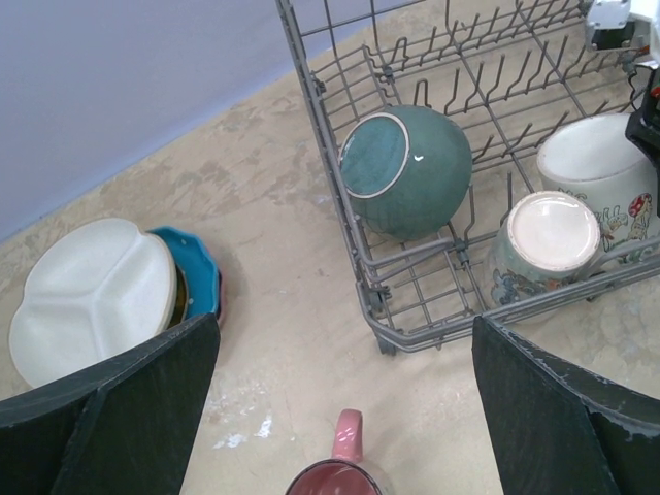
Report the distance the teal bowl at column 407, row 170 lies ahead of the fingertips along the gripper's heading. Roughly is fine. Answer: Around 27 centimetres to go.
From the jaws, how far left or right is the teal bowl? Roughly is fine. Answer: Looks like 5 centimetres to the right.
